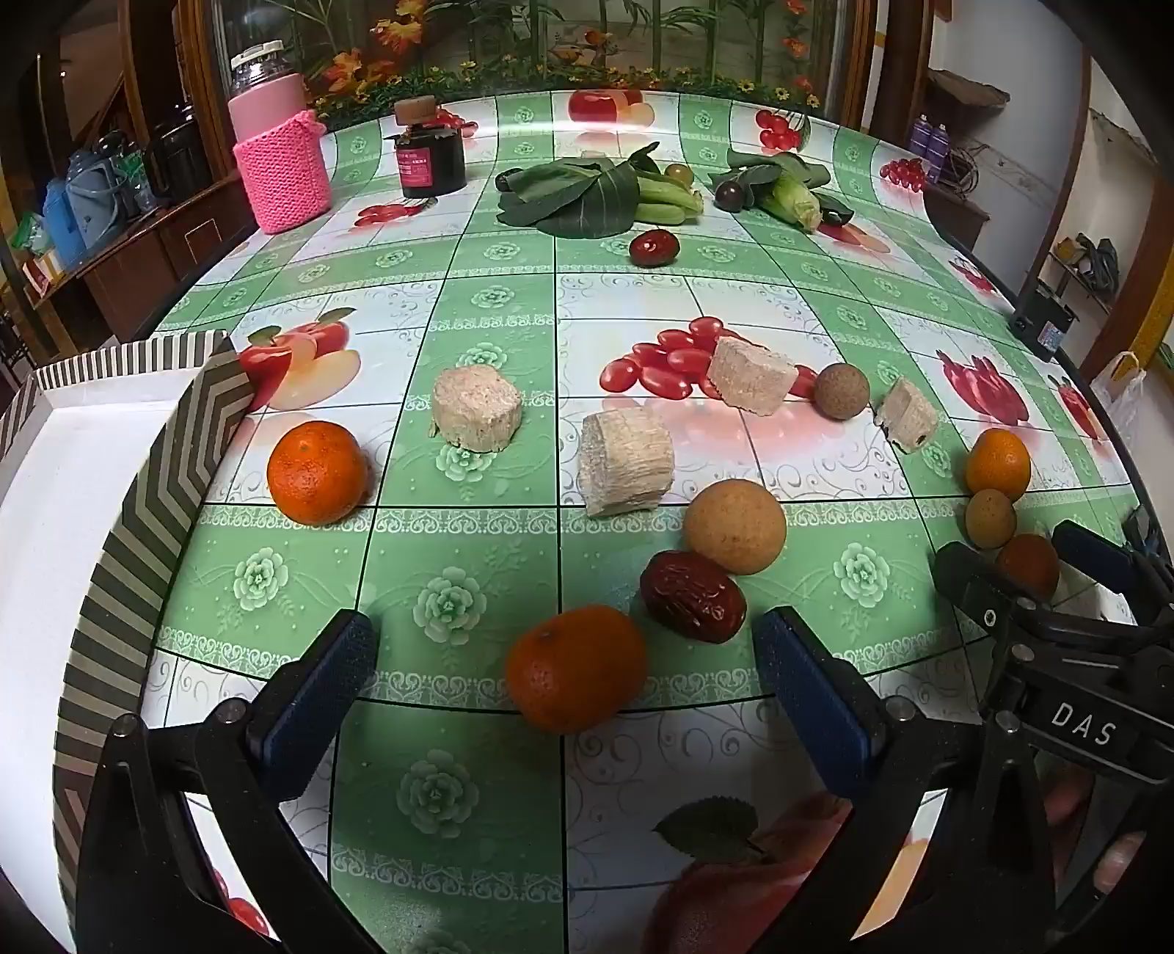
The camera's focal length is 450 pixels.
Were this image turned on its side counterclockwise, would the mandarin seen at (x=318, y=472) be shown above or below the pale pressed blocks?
Below.
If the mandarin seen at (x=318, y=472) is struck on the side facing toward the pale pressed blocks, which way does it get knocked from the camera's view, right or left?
Left.
